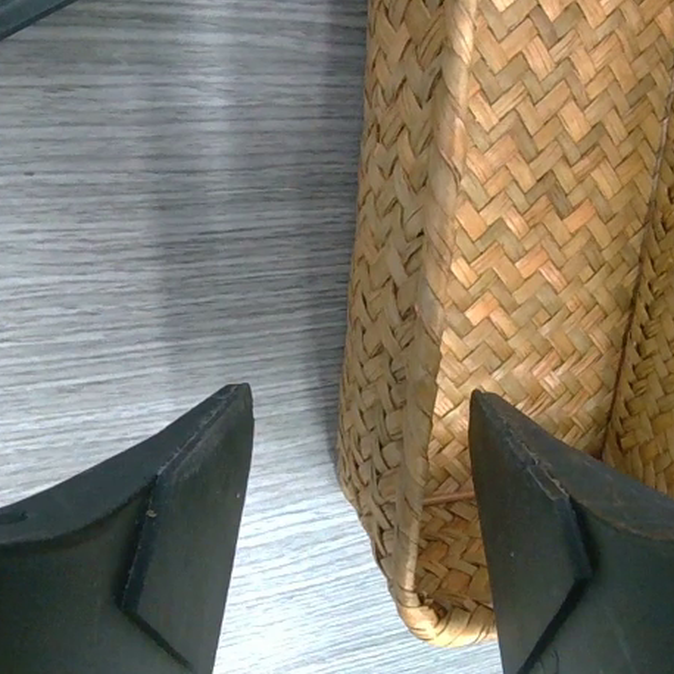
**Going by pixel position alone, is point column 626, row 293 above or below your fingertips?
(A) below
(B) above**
(B)

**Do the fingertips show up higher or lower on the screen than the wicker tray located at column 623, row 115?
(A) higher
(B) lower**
(B)

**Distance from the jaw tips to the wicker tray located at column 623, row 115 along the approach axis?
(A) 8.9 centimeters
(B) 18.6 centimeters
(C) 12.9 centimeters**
(A)

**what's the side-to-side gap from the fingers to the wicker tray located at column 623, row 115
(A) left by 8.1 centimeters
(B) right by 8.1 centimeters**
(B)

